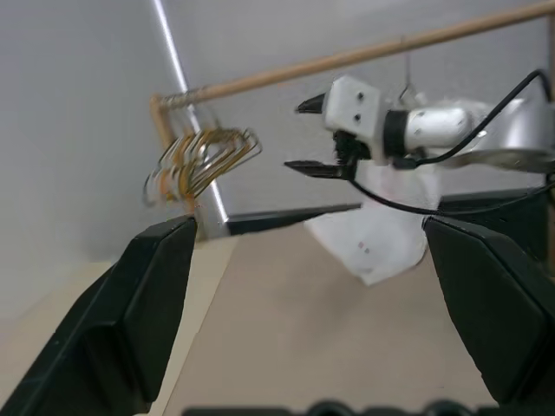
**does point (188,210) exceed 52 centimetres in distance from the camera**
Yes.

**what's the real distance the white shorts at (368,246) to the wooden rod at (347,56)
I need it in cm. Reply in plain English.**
A string stretched from the white shorts at (368,246) to the wooden rod at (347,56) would measure 35.5 centimetres.

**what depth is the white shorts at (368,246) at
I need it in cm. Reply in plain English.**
The white shorts at (368,246) sits 55.9 centimetres from the camera.

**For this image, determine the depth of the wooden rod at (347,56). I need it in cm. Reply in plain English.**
The estimated depth of the wooden rod at (347,56) from the camera is 63.6 centimetres.

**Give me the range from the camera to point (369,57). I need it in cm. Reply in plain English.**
In camera coordinates, point (369,57) has a depth of 62.4 centimetres.

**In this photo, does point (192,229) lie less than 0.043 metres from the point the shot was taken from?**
No.

